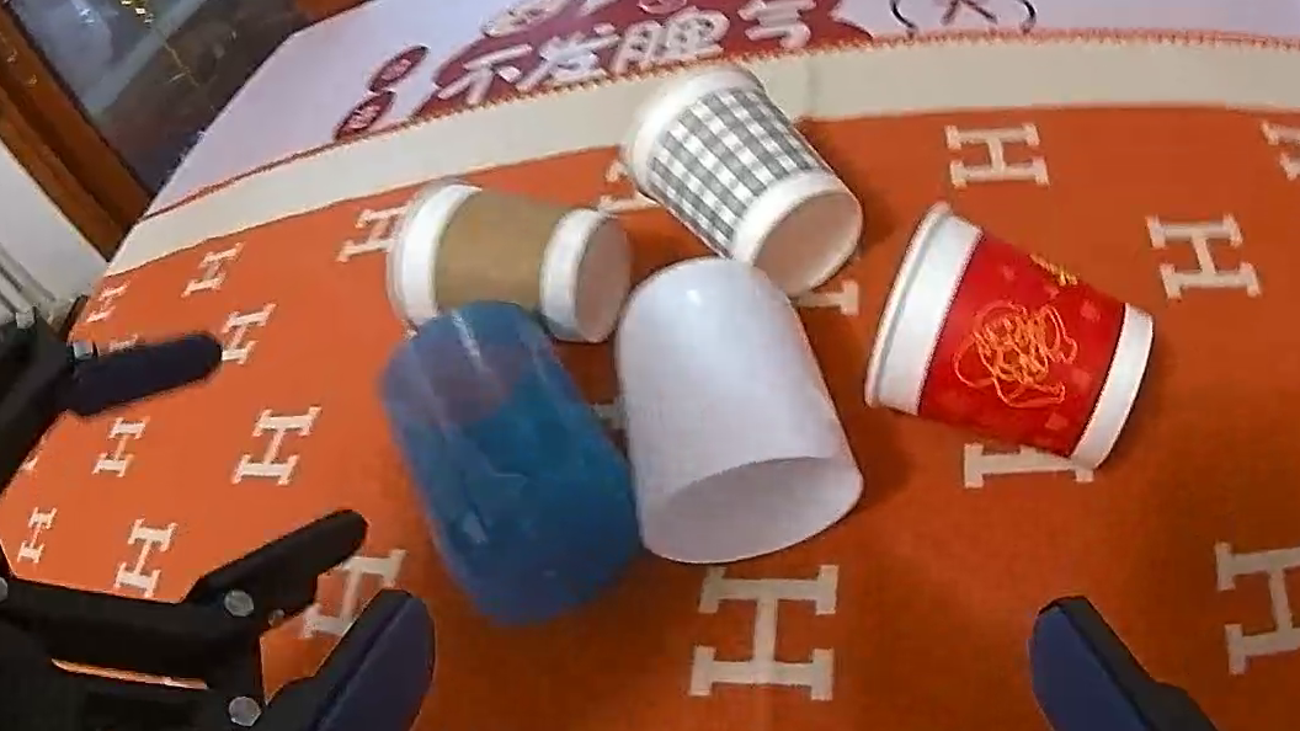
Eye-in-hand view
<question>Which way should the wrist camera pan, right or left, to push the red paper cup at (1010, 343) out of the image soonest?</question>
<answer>left</answer>
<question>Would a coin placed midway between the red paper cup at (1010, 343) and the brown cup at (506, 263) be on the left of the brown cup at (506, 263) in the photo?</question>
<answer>no</answer>
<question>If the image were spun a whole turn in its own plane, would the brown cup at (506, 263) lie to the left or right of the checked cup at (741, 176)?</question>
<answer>left</answer>
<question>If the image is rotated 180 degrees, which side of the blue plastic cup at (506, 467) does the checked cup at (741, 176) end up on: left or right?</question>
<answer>left</answer>
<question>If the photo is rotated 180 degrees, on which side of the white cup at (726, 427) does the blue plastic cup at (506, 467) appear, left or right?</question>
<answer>right</answer>
